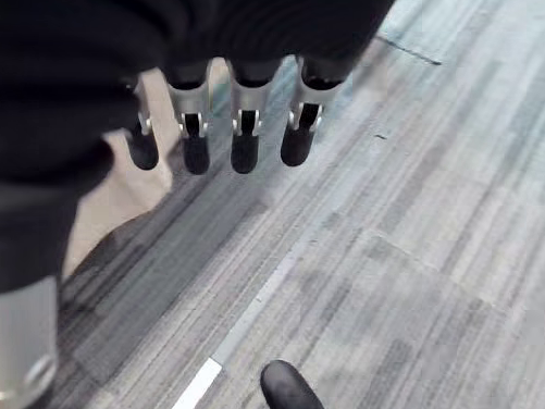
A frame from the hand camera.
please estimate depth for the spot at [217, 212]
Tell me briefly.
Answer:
0.65 m or so.
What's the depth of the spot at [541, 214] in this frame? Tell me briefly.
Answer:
About 0.69 m.
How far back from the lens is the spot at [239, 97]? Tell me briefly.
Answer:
0.16 m, roughly.
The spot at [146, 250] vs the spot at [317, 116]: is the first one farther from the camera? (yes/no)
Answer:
yes
